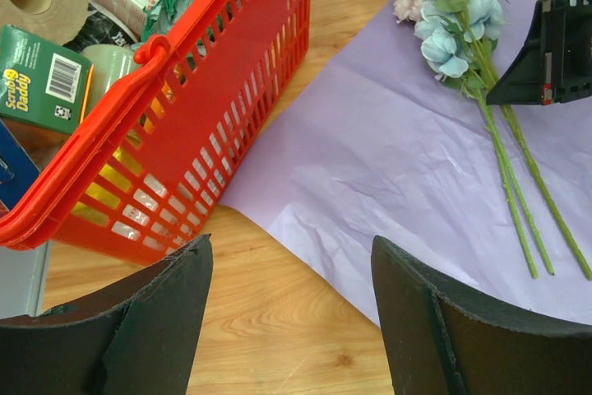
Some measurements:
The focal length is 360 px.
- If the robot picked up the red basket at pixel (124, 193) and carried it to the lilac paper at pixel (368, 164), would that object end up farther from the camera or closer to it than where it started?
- farther
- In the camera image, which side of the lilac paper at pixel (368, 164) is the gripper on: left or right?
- left
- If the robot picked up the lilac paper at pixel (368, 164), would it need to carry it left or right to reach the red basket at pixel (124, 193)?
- left
